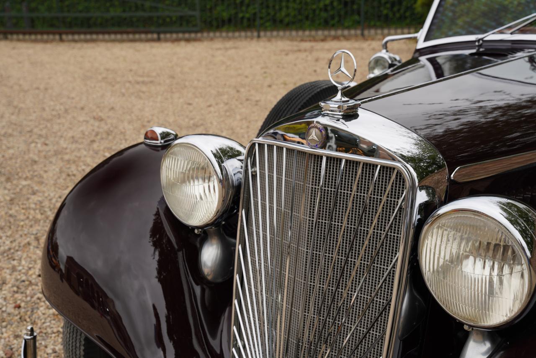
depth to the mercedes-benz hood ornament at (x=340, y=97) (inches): 69.8
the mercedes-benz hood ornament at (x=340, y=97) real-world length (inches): 5.5
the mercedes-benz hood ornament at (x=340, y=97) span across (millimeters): 76
